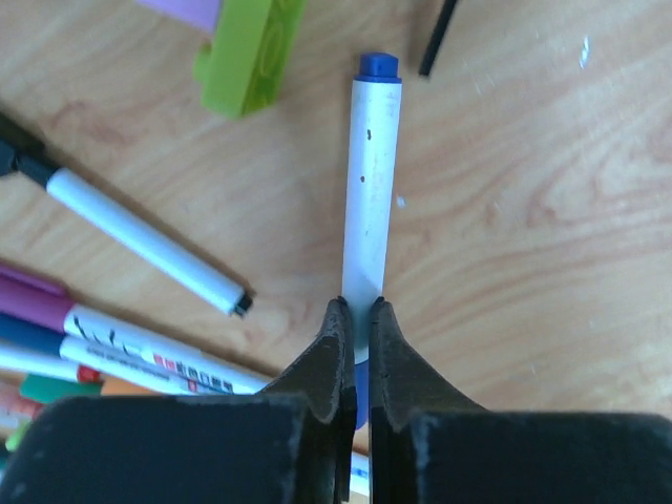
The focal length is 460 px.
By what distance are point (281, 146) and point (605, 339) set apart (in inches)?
4.97

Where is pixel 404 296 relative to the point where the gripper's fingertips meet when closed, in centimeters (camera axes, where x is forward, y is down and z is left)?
(0.4, -0.4, -1.4)

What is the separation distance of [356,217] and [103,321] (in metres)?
0.099

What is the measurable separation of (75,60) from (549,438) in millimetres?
155

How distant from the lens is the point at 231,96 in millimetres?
103

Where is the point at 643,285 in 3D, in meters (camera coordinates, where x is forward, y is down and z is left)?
(0.140, 0.011, -0.100)

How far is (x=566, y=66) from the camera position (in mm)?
119

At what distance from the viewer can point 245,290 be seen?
158 mm

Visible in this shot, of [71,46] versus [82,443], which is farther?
[71,46]

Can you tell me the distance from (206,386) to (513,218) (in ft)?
0.401

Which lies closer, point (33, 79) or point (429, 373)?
point (429, 373)

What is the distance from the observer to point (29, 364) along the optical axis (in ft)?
0.570

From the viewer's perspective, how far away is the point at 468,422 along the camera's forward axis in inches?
1.29

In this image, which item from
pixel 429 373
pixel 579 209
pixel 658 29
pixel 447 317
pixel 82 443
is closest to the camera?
pixel 82 443

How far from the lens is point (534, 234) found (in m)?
0.138

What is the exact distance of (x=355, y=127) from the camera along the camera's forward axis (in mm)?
120

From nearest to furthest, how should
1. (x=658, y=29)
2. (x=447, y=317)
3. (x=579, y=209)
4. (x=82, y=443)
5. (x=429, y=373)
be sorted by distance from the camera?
1. (x=82, y=443)
2. (x=429, y=373)
3. (x=658, y=29)
4. (x=579, y=209)
5. (x=447, y=317)

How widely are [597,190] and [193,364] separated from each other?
14.5cm

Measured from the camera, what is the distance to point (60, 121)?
0.144m

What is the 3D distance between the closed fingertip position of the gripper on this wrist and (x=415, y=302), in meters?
0.018

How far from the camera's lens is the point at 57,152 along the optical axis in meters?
0.148

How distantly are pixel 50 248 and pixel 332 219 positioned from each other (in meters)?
0.099

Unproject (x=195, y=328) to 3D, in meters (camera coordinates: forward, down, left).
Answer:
(0.170, 0.028, 0.051)

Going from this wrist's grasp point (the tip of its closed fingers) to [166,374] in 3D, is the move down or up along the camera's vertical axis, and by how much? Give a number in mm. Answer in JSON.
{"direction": "down", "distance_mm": 26}

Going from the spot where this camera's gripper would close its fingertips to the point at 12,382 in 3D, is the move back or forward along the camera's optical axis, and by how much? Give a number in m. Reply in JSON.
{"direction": "forward", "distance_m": 0.040}

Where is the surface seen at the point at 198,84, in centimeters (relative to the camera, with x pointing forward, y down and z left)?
(13.4, -4.8, 3.9)

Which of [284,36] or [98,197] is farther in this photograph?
[98,197]
